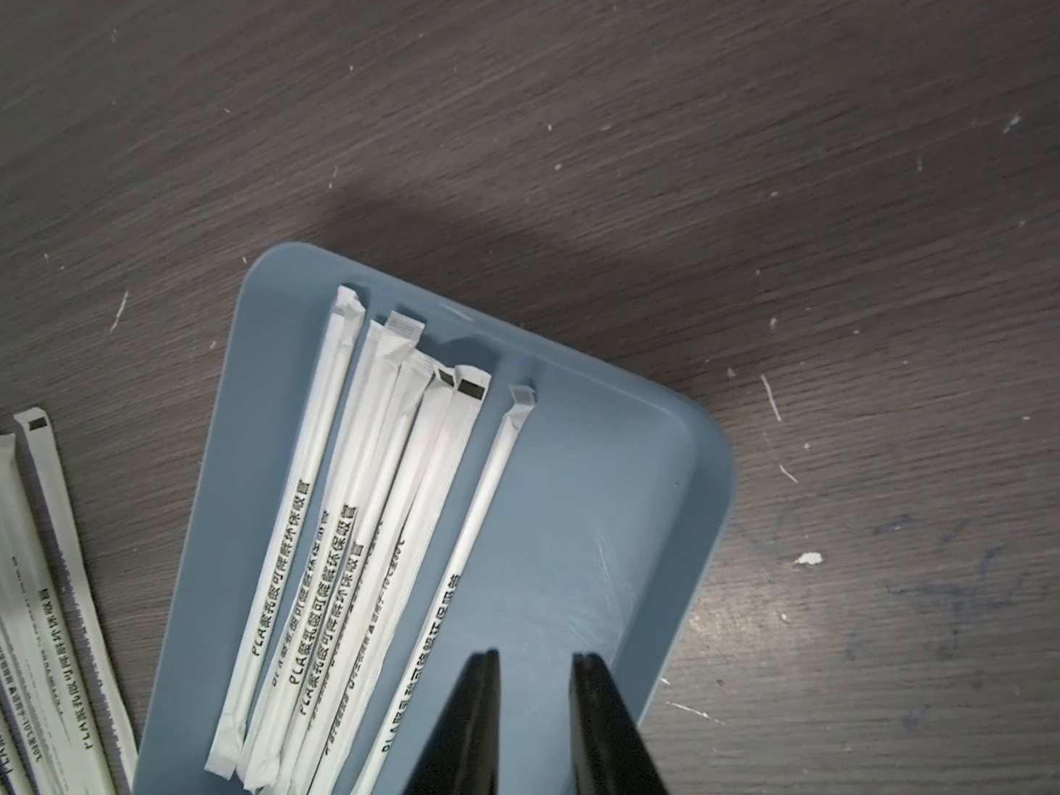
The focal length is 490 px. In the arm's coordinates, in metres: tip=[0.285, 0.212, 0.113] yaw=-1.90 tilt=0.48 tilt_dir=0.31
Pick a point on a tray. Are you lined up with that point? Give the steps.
Tray: pixel (610, 508)
Going straight down, the gripper lands at: (627, 516)
Error right in the image ≈ -0.006 m
Error up in the image ≈ 0.002 m
Image right, in the arm's axes = (cos(yaw), sin(yaw)) = (cos(-1.90), sin(-1.90)) = (-0.323, -0.946)
Image up, in the arm's axes = (-sin(yaw), cos(yaw)) = (0.946, -0.323)
Move = error right × image right + error up × image up = -0.006 × (-0.323, -0.946) + 0.002 × (0.946, -0.323) = (0.004, 0.005) m
New position = tip + move = (0.285, 0.212) + (0.004, 0.005) = (0.289, 0.217) m
Distance to move = √(0.004² + 0.005²) = 0.006 m
Lined up (within 0.02 m)? 0.006 < 0.02, so yes
